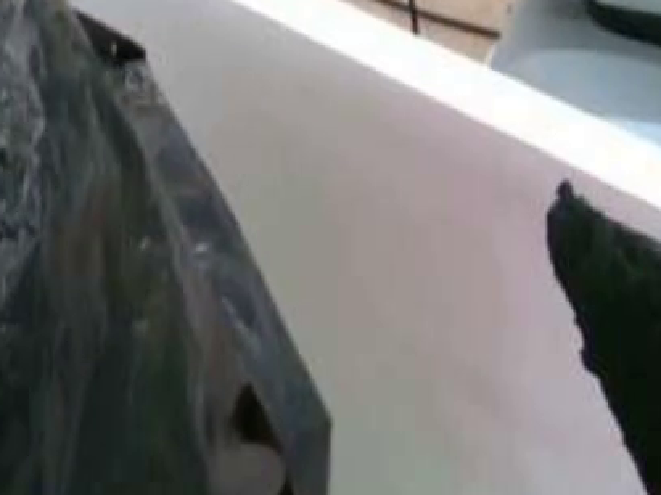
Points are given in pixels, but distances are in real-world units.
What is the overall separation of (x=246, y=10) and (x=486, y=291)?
15.5 centimetres

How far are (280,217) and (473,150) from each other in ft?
0.40

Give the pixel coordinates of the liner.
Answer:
[87, 384]

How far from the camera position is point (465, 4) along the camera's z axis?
4.034 ft

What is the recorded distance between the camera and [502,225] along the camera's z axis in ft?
1.24

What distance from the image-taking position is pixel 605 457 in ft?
1.37

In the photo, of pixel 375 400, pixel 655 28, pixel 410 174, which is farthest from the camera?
pixel 655 28

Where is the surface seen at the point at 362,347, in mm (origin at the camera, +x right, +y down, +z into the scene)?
(17, 43, 465)

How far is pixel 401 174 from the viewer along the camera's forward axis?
1.278ft

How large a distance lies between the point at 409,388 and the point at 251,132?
0.14m

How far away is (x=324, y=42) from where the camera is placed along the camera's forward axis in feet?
1.22

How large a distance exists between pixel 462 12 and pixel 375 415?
0.82 metres

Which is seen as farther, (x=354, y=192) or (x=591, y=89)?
(x=591, y=89)

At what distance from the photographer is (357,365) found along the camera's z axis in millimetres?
476

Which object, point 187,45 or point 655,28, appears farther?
point 655,28

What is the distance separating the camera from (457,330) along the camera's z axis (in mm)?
423

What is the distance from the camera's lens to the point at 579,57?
2.511 ft

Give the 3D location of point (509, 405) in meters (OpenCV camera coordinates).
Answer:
(0.090, 0.061, 0.432)
